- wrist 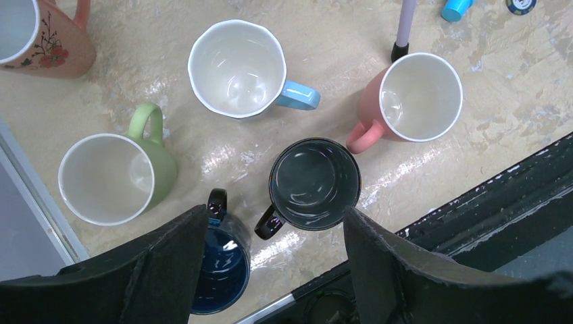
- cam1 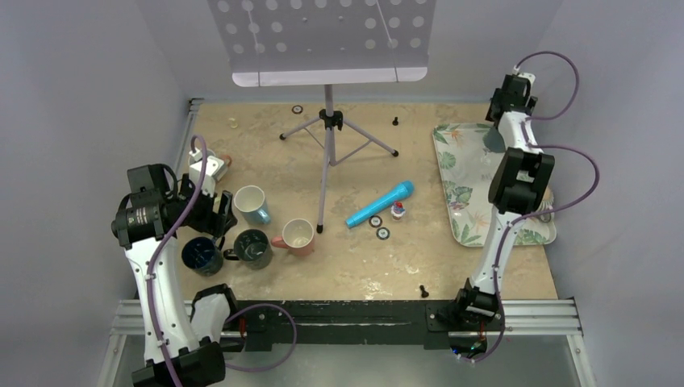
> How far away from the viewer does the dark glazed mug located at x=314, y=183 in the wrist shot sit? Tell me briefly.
Around 35.7 cm.
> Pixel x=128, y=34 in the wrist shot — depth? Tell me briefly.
Somewhere near 34.1 cm.
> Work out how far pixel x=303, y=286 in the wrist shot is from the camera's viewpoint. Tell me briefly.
About 37.3 cm from the camera.
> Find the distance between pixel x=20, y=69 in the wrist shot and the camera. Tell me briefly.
Looks like 25.5 cm.
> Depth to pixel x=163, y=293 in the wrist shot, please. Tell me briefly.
Looks like 9.4 cm.
